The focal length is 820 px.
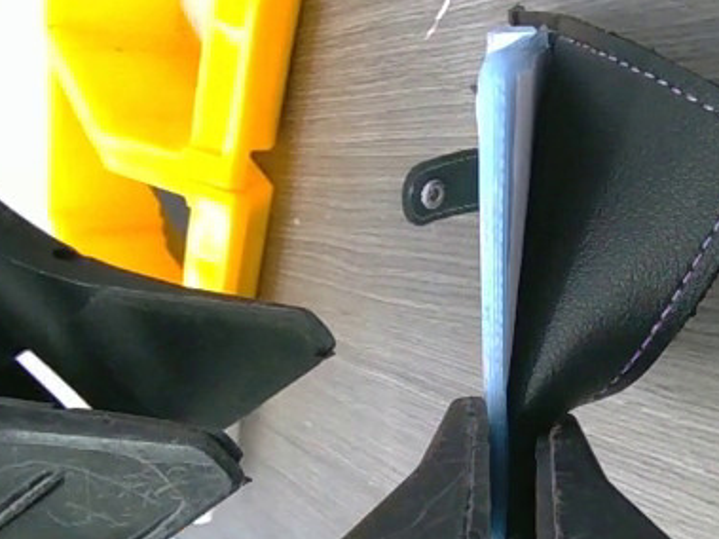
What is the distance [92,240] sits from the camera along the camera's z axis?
58.3 centimetres

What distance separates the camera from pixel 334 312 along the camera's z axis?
0.409 meters

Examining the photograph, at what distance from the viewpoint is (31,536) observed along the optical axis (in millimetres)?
185

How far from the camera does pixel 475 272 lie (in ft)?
0.991

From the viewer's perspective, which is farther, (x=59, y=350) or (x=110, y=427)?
(x=59, y=350)

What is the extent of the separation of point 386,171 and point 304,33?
9.5cm

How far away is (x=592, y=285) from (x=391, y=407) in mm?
258

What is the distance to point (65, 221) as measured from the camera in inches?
22.81

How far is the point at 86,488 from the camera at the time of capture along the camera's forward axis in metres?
0.177

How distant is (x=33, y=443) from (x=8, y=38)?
0.599 metres

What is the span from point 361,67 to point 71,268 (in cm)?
16.8

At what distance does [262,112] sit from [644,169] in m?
0.319

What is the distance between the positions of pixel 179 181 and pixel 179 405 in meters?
0.206

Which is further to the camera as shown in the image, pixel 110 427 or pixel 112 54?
pixel 112 54

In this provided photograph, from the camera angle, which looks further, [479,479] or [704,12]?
[704,12]

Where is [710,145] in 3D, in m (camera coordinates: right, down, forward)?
(0.050, -0.018, 0.112)

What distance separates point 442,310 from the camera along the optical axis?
32.4 cm

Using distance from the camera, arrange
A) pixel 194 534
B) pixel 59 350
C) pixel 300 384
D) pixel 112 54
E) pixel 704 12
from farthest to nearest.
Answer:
pixel 194 534 → pixel 112 54 → pixel 300 384 → pixel 59 350 → pixel 704 12

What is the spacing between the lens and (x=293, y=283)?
0.451 m

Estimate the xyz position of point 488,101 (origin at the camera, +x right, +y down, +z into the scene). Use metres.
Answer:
(0.018, -0.023, 0.113)

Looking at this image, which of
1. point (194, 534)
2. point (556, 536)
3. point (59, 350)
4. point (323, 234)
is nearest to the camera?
point (556, 536)

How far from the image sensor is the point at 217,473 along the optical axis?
0.168 metres

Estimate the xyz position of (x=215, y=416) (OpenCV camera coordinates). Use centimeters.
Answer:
(-3.8, 4.1, 23.5)
